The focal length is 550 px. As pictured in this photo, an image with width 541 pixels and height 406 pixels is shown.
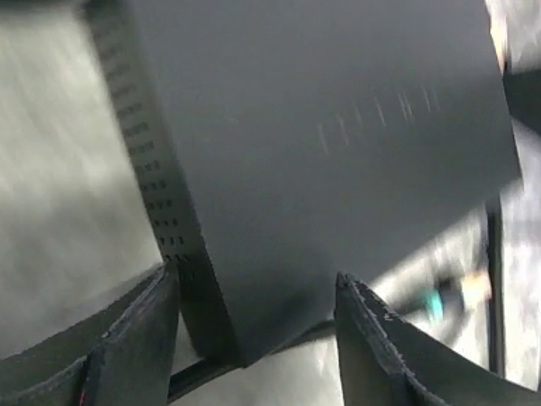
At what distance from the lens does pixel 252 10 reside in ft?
0.487

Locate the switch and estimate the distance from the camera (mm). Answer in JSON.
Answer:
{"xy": [311, 131], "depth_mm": 158}

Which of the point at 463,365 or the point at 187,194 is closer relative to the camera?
the point at 463,365

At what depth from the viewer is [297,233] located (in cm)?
15.3

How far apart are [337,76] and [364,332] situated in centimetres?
9.1

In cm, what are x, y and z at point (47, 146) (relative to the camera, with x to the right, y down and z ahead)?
(-5.5, -1.4, 13.5)

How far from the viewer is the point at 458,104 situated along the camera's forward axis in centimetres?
20.8

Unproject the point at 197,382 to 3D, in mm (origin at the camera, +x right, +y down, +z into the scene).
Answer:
(-21, 51, 155)

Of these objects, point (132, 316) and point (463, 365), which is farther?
point (132, 316)

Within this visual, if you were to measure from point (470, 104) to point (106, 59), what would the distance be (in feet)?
0.460

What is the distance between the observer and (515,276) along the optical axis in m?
0.272

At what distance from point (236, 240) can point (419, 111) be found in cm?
9.0

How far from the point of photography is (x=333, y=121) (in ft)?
0.538

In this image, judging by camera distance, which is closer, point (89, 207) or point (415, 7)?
point (89, 207)

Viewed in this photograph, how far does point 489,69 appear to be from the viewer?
0.740 feet

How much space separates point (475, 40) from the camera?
0.221 metres

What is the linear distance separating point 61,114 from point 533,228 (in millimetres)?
245

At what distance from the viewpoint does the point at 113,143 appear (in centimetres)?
14.6
